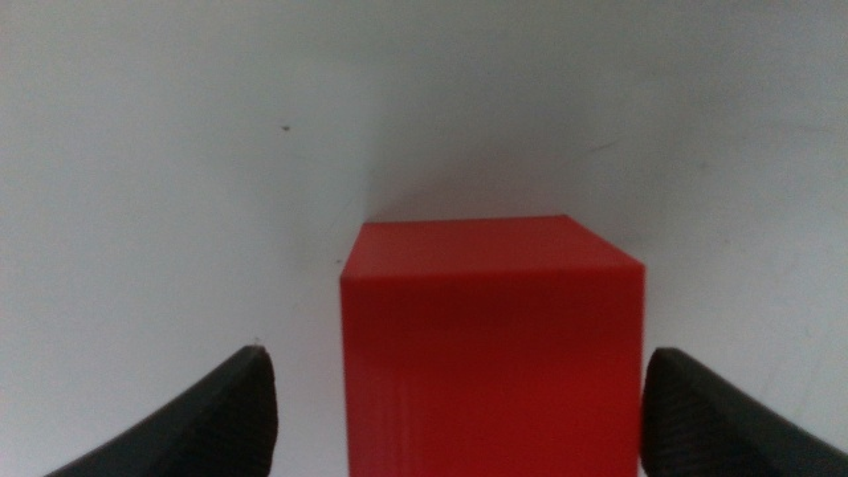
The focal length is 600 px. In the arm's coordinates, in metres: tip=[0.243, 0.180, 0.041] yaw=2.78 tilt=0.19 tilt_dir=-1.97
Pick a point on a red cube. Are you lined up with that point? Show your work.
Red cube: pixel (493, 347)
Where the gripper would land: (457, 397)
Gap right in the image ≈ 0.006 m
Gap up in the image ≈ 0.016 m
Image right, in the arm's axes = (cos(yaw), sin(yaw)) = (cos(2.78), sin(2.78)) = (-0.935, 0.354)
Image up, in the arm's axes = (-sin(yaw), cos(yaw)) = (-0.354, -0.935)
Move = gap right × image right + gap up × image up = 0.006 × (-0.935, 0.354) + 0.016 × (-0.354, -0.935) = (-0.011, -0.013) m
Goal = tip + move = (0.243, 0.180) + (-0.011, -0.013) = (0.232, 0.167) m
Length of the move = √((-0.011)² + (-0.013)²) = 0.017 m
Lined up (within 0.02 m)? 0.017 < 0.02, so yes
